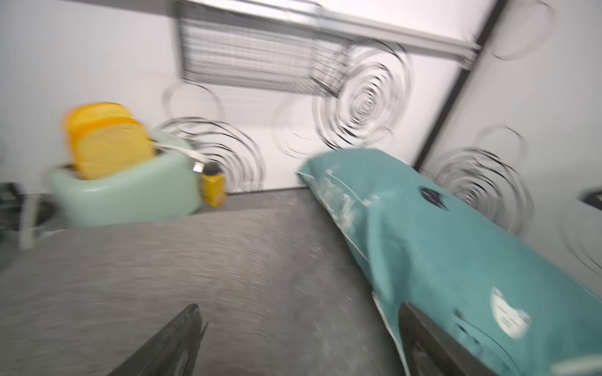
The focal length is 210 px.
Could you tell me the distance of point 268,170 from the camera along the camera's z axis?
2.128 feet

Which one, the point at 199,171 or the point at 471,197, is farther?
the point at 471,197

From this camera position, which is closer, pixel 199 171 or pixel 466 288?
pixel 466 288

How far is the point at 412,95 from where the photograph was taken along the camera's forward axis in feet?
2.22

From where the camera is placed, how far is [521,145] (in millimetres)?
556

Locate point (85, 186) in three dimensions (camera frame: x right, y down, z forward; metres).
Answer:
(-0.310, -0.003, 0.304)

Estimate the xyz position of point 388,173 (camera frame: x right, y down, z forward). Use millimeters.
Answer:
(205, -32, 482)

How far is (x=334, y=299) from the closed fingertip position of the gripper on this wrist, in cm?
34.8

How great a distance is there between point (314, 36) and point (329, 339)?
0.58 meters

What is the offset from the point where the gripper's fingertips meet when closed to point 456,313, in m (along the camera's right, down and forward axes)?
(0.183, 0.085, 0.149)

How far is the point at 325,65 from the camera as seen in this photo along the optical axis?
538 mm

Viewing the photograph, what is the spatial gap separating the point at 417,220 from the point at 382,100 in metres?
0.43

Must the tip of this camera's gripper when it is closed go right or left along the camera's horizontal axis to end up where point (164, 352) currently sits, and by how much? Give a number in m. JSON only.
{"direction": "left", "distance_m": 0.044}

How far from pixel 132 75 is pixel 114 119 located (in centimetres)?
13.9

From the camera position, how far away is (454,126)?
2.313ft

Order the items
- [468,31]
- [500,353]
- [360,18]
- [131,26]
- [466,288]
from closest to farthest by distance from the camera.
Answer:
[500,353]
[466,288]
[131,26]
[360,18]
[468,31]

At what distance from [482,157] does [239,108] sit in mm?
726

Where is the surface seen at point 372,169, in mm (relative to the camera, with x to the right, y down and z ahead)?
(170, -41, 492)

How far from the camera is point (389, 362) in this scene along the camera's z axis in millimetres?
336

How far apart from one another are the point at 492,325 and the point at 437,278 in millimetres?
65

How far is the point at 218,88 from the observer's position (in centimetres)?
48.4

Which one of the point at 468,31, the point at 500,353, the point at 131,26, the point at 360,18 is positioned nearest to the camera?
the point at 500,353

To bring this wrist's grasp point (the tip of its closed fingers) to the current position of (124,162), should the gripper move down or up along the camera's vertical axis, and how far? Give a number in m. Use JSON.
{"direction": "up", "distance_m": 0.092}

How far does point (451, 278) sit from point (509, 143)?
53.5 cm

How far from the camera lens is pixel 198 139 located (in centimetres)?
52.5

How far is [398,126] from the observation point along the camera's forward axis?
2.417 ft

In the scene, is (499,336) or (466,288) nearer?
(499,336)
